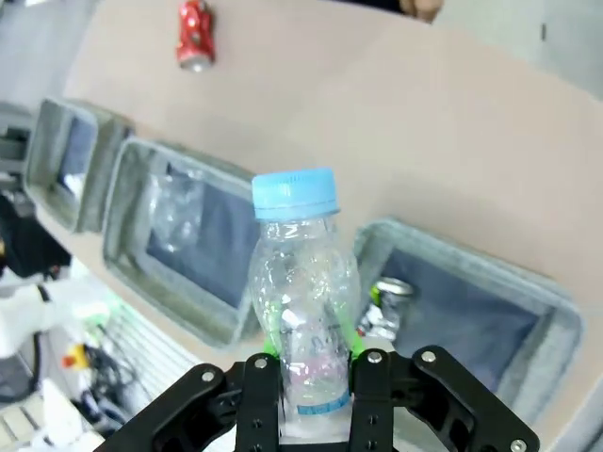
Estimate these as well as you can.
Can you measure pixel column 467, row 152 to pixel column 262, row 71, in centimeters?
31.0 cm

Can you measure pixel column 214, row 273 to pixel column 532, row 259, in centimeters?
44.3 cm

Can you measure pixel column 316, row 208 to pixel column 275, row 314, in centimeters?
3.6 cm

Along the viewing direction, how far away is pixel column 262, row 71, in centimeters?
46.9 cm

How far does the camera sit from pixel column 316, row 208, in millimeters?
110 mm

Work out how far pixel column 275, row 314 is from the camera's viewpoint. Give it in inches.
4.3 in

